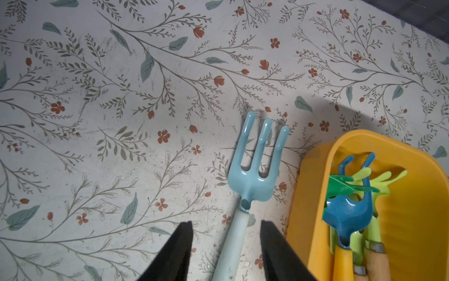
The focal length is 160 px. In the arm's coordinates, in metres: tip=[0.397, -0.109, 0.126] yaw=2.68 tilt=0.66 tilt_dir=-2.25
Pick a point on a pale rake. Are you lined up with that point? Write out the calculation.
Pale rake: pixel (253, 179)
Where the gripper would land if lowered vertically: (210, 198)
Offset right in the picture ~ 0.055 m
Offset up in the picture ~ 0.021 m
Picture right, in the arm's axes = (cos(yaw), sin(yaw)) = (cos(2.68), sin(2.68)) = (-0.895, 0.445)
Picture up, in the arm's axes = (-sin(yaw), cos(yaw)) = (-0.445, -0.895)
Move = offset right * picture right + offset up * picture up = 0.055 * (-0.895, 0.445) + 0.021 * (-0.445, -0.895) = (-0.059, 0.006) m
Target = tip + move = (0.397, -0.109) + (-0.059, 0.006) = (0.338, -0.103) m
Distance to move = sqrt((-0.059)**2 + 0.006**2) = 0.059 m
Lined up (within 0.02 m)? 0.059 >= 0.02, so no
